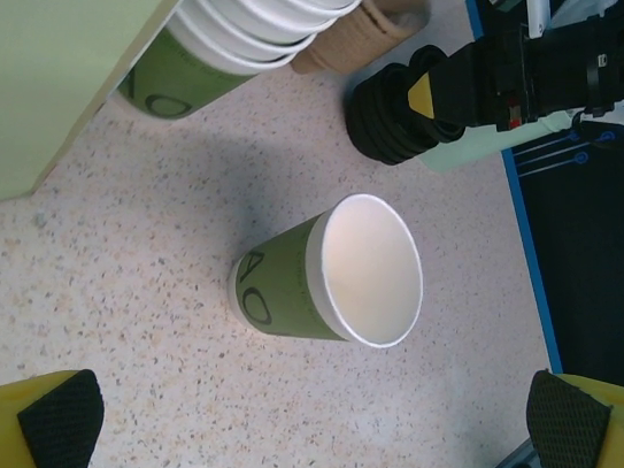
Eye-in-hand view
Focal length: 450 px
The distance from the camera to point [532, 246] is 71.3 cm.
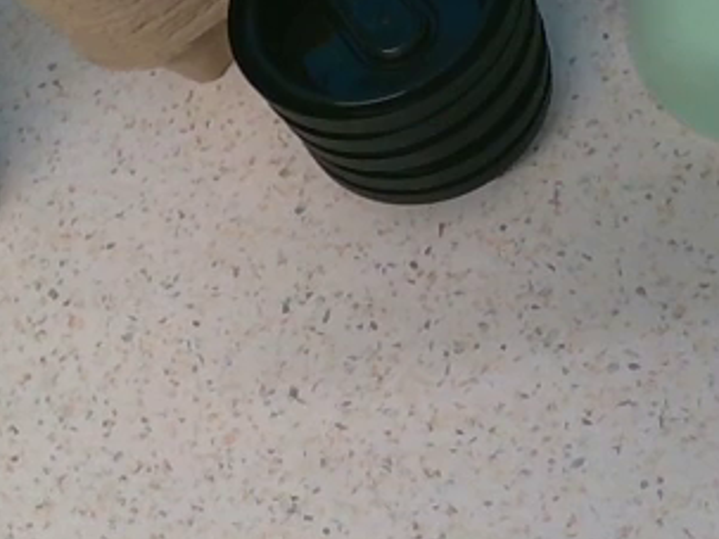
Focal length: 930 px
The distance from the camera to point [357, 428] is 30.7 cm.
